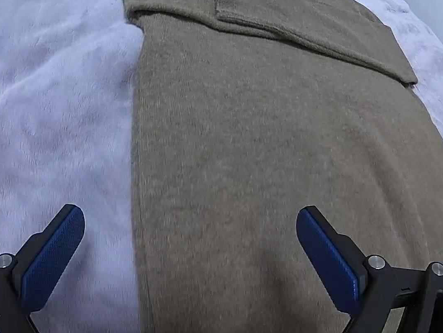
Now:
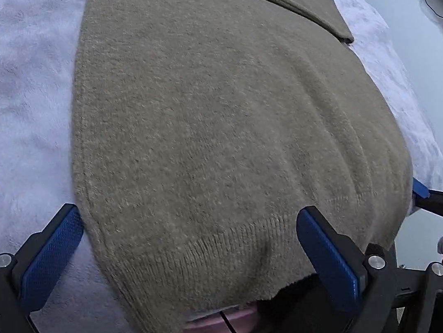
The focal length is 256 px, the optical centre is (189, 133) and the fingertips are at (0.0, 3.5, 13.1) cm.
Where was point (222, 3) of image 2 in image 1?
[286, 80]
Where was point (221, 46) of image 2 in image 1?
[292, 152]
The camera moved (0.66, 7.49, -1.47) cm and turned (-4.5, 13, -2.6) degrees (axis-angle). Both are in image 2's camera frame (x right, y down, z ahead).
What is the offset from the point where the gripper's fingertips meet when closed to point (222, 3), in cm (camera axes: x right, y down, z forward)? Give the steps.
In image 1: (286, 80)
Lens distortion: too large to triangulate
Depth by eye ≈ 24.5 cm
Right of the camera ≈ 3.5 cm
Down from the camera ≈ -13.7 cm
Offset = (right, down, depth) - fingertips = (3.5, -13.7, 24.5) - (0.0, 3.5, 13.1) = (3.5, -17.2, 11.4) cm
Between the fingers? no
